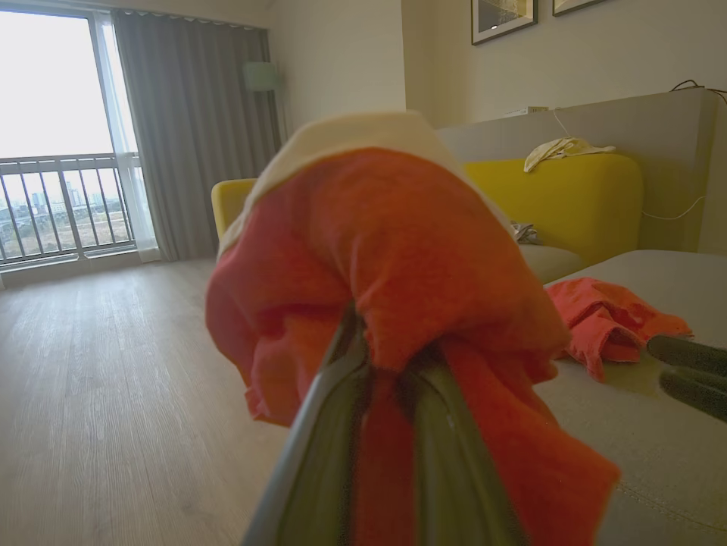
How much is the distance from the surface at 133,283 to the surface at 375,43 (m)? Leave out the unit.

2.28

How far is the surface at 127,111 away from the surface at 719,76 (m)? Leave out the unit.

3.72

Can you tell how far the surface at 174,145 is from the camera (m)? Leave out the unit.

3.21

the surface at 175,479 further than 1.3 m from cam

no

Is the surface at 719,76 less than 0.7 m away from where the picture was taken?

no

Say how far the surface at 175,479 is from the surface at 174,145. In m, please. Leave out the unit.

3.04

